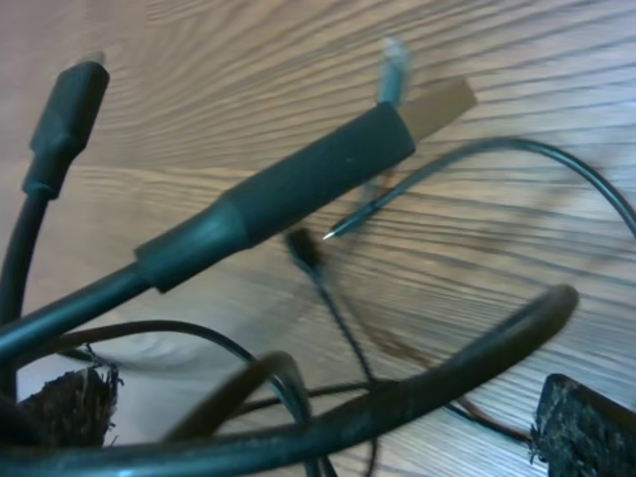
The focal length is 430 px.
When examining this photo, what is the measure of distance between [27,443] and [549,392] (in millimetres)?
97

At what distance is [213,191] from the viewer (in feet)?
1.125

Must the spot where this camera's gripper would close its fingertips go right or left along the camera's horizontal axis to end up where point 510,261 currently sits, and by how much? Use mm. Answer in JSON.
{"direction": "right", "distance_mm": 87}

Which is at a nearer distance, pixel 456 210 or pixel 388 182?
pixel 456 210

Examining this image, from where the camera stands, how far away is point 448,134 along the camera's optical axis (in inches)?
8.35

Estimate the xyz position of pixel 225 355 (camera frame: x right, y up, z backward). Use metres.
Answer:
(-0.075, -0.096, -0.354)

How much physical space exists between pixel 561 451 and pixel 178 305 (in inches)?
14.13

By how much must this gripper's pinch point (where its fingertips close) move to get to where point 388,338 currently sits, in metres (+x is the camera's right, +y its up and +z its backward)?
(0.038, -0.023, -0.153)

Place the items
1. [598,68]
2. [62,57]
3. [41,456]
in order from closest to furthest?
1. [41,456]
2. [598,68]
3. [62,57]

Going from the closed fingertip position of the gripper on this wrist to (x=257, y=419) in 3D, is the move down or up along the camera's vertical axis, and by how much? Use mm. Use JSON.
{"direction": "down", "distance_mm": 108}

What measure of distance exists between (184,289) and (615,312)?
32.2 centimetres

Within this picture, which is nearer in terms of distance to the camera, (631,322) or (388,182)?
(631,322)

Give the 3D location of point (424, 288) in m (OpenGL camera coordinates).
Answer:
(0.057, -0.027, -0.229)

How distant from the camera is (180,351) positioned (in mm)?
401

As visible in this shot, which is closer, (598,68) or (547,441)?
(547,441)

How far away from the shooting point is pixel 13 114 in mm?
653

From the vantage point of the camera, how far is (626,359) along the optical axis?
17.1cm

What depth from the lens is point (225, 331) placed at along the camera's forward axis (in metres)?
0.351

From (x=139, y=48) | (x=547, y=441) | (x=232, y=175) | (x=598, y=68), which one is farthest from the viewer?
(x=139, y=48)

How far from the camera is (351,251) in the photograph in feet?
0.851

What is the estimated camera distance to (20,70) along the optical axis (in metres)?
0.616

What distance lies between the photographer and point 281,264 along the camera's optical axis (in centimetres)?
30.0

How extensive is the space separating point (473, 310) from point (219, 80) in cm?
24.5

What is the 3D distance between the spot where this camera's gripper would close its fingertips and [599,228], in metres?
0.143

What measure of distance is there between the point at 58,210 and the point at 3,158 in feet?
0.791

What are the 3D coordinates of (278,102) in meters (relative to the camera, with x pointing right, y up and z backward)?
(-0.026, 0.091, -0.287)

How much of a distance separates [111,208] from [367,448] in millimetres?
360
